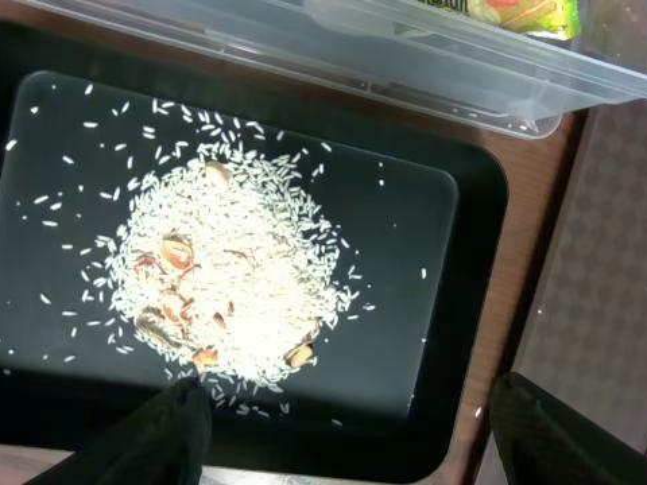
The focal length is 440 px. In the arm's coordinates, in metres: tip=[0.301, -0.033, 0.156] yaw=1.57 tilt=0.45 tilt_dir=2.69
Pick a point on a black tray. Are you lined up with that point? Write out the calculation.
Black tray: at (33, 408)
Going straight down, the gripper lands at: (286, 286)
Gap right in the image: about -0.133 m
Gap up in the image: about -0.061 m
Image right, in the arm's axes = (cos(yaw), sin(yaw)) = (cos(1.57), sin(1.57)) = (0.001, 1.000)
Image up, in the arm's axes = (-sin(yaw), cos(yaw)) = (-1.000, 0.001)
Move = gap right * image right + gap up * image up = -0.133 * (0.001, 1.000) + (-0.061) * (-1.000, 0.001) = (0.061, -0.133) m
New position = tip + move = (0.301, -0.033) + (0.061, -0.133) = (0.362, -0.166) m
Distance to move = sqrt(0.061^2 + (-0.133)^2) = 0.146 m
Lined up (within 0.02 m)? 0.146 >= 0.02, so no
